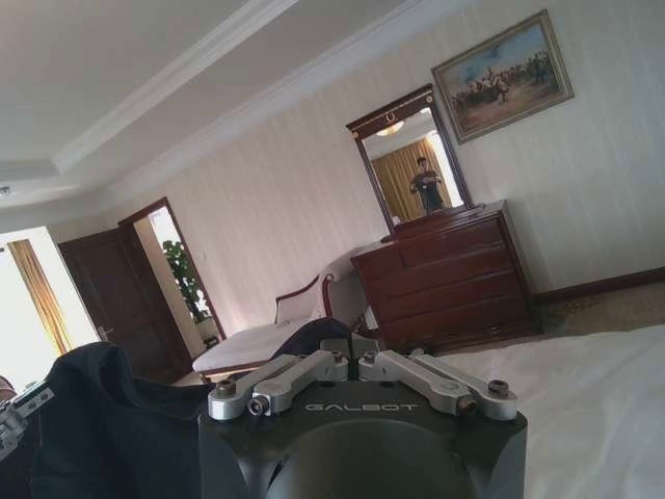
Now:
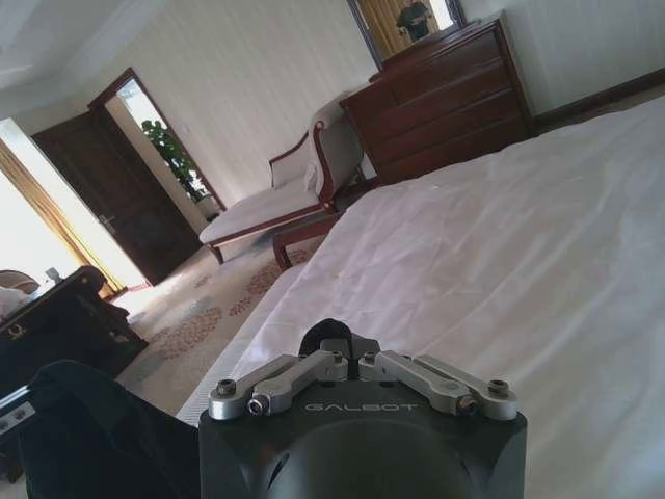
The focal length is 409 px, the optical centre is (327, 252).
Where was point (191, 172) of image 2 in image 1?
[199, 292]
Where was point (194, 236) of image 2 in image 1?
[188, 359]
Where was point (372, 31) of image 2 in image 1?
[388, 200]
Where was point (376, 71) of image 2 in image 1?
[388, 234]
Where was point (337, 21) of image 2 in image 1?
[357, 187]
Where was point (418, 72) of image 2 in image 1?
[426, 242]
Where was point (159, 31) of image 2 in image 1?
[198, 172]
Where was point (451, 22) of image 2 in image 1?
[459, 202]
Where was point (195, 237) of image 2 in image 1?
[189, 361]
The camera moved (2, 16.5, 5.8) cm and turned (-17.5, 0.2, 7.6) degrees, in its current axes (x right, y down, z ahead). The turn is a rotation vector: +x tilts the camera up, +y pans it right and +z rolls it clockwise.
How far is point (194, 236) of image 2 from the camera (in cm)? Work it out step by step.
In image 1: (188, 359)
Lens distortion: small
Corrected for the turn = (188, 359) rotated by (17.5, -0.2, -7.6) degrees = (198, 249)
Disparity in y = 249 - 236 = 13 px
Pixels from centre = 249 - 252 = -3 px
Depth = (focal length · move down - pixels from centre · move ahead) / disparity = (409 · 16.5 - (-3) · 5.8) / 13 = (6748.5 - (-17.4)) / 13 = 6765.9 / 13 = 520.5 cm
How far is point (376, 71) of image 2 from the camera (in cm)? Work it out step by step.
In image 1: (388, 234)
Lens distortion: small
Corrected for the turn = (388, 234) rotated by (17.5, -0.2, -7.6) degrees = (379, 95)
Disparity in y = 95 - 71 = 24 px
Pixels from centre = 95 - 252 = -157 px
Depth = (focal length · move down - pixels from centre · move ahead) / disparity = (409 · 16.5 - (-157) · 5.8) / 24 = (6748.5 - (-910.6)) / 24 = 7659.1 / 24 = 319.1 cm
